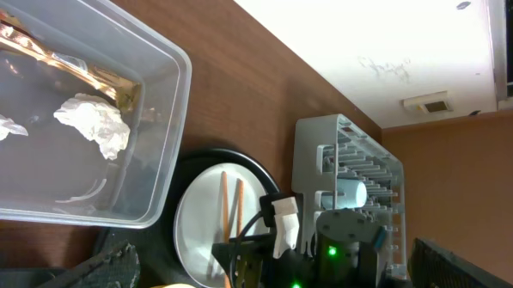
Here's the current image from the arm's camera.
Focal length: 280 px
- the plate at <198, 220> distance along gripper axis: 255 millimeters
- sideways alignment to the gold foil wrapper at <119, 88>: 175 millimeters left
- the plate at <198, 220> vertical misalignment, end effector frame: 194 millimeters down
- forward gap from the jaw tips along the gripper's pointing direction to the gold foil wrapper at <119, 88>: 240 millimeters
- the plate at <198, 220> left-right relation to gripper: left
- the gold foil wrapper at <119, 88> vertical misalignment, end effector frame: 2 millimeters up
